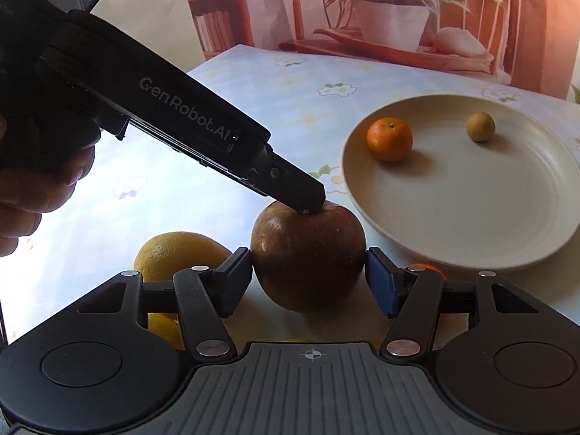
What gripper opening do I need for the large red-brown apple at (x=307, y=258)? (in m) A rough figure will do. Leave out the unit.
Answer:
0.05
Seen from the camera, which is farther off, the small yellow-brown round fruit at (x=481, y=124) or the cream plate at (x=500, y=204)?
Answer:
small yellow-brown round fruit
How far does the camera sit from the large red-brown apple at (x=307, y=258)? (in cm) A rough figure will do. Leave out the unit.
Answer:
13
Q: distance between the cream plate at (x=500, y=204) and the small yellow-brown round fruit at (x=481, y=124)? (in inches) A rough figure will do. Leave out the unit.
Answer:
3
